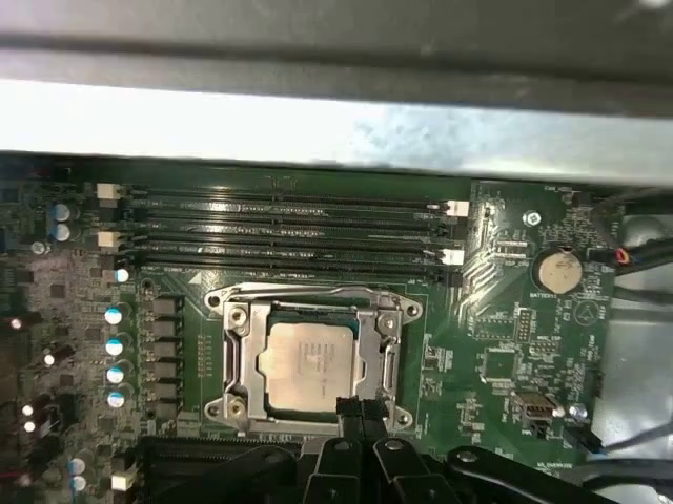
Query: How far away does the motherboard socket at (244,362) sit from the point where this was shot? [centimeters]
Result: The motherboard socket at (244,362) sits about 19.9 cm away.
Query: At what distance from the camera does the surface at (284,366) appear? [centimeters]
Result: 19.8 cm from the camera.
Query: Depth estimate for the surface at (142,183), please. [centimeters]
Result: Its depth is about 19.1 cm.
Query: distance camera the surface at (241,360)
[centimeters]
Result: Approximately 19.9 cm.
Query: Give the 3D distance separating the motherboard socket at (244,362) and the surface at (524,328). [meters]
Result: About 0.137 m apart.
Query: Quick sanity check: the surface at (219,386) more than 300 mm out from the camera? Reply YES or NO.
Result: NO
